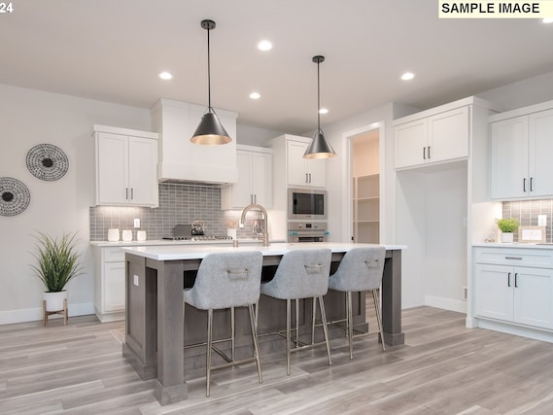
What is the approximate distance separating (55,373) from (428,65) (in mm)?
4300

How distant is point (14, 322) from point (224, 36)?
3.95m

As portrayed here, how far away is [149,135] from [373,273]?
339 centimetres

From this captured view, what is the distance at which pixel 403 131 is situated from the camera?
4935 millimetres

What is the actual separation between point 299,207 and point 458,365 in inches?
130

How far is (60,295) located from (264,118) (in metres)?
3.59

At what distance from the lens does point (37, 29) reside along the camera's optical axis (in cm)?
321

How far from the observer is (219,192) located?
5.90m

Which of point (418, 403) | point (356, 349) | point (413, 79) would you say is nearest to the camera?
point (418, 403)

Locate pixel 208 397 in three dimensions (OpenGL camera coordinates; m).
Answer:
(-0.43, -1.20, -2.43)

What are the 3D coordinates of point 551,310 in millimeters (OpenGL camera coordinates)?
(2547, -953, -3556)

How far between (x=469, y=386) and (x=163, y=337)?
2054 millimetres

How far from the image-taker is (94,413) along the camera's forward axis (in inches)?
87.9

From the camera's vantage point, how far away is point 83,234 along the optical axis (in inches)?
193

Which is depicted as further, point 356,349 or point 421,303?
point 421,303

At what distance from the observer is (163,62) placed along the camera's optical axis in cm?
387

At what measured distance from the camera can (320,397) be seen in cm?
243

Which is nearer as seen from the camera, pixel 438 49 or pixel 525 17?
pixel 525 17

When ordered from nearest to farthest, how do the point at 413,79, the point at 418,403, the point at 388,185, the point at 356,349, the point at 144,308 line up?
the point at 418,403
the point at 144,308
the point at 356,349
the point at 413,79
the point at 388,185

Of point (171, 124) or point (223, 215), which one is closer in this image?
point (171, 124)

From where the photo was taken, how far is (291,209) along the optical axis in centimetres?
580

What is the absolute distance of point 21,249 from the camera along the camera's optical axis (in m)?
4.57

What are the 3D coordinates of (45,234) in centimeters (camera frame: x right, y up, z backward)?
(-280, -33, -470)
